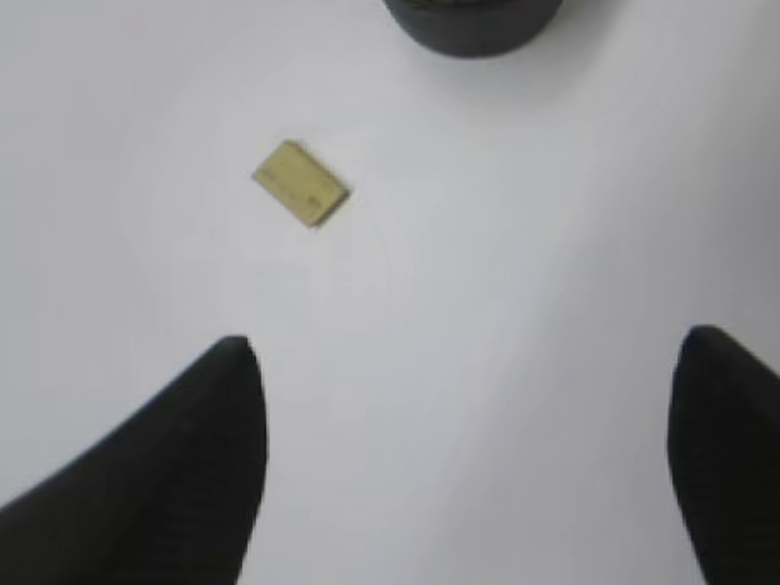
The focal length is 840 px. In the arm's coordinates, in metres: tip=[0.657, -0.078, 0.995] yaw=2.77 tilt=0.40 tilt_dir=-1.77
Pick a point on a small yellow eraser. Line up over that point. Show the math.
Small yellow eraser: at (309, 191)
Where the gripper would land: (499, 264)
Gap right in the image ≈ -0.076 m
Gap up in the image ≈ 0.029 m
Image right, in the arm's axes = (cos(yaw), sin(yaw)) = (cos(2.77), sin(2.77)) = (-0.932, 0.363)
Image up, in the arm's axes = (-sin(yaw), cos(yaw)) = (-0.363, -0.932)
Move = gap right · image right + gap up · image up = -0.076 · (-0.932, 0.363) + 0.029 · (-0.363, -0.932) = (0.060, -0.055) m
Target = tip + move = (0.657, -0.078) + (0.060, -0.055) = (0.717, -0.133) m
Distance to move = √(0.060² + (-0.055)²) = 0.081 m
Already lined up (within 0.02 m)? 0.081 ≥ 0.02, so no
